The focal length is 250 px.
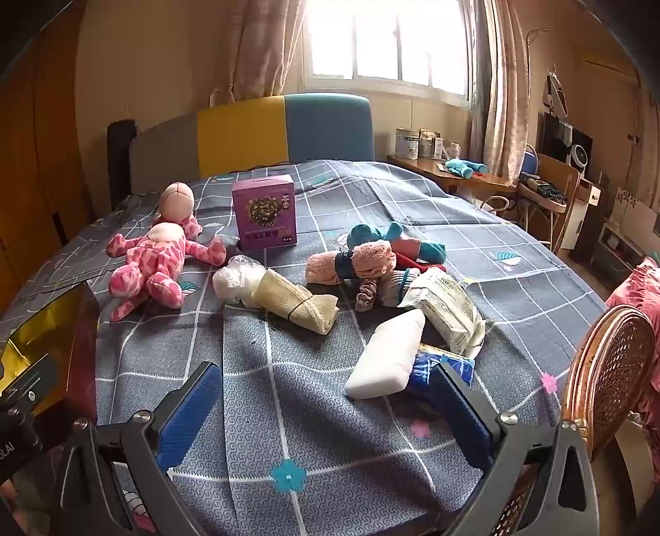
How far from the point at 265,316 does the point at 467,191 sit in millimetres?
1072

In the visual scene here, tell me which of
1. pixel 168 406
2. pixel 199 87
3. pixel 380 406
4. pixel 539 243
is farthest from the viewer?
pixel 199 87

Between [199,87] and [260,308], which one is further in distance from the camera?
[199,87]

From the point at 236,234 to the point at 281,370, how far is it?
35.5cm

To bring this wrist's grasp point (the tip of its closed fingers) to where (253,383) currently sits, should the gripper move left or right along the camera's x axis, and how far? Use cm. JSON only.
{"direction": "left", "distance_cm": 6.8}

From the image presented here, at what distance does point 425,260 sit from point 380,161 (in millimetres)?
1139

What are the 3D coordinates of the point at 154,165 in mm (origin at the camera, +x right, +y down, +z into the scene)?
(-740, -538, 828)

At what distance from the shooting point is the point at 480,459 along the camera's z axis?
0.056 m

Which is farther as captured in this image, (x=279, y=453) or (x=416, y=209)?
(x=416, y=209)

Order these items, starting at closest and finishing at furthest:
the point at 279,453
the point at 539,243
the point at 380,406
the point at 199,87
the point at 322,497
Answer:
the point at 322,497 < the point at 279,453 < the point at 380,406 < the point at 539,243 < the point at 199,87

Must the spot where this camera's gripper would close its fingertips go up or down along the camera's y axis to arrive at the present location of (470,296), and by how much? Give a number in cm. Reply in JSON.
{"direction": "up", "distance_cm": 2.5}

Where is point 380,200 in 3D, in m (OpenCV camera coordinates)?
(0.134, -0.211, 0.574)

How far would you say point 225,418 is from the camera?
0.624 feet

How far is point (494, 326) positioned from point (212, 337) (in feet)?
1.128

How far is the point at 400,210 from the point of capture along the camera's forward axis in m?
0.555

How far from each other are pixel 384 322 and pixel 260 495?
20.9 centimetres

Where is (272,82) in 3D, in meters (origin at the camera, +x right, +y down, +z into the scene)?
(-0.229, -0.908, 0.827)

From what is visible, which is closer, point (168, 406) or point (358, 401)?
point (168, 406)

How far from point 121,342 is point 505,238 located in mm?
764

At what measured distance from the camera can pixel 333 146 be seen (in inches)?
36.57

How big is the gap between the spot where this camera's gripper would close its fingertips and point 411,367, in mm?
95

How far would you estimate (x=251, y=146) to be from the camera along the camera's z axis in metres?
0.877

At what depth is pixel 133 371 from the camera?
0.214 meters

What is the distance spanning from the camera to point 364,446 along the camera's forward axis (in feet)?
0.539

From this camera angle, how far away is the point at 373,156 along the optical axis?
98.6 cm

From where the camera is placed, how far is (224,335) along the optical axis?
0.264 m

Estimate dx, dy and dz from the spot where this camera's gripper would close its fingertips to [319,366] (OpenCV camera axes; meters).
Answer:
(-0.006, 0.042, 0.115)
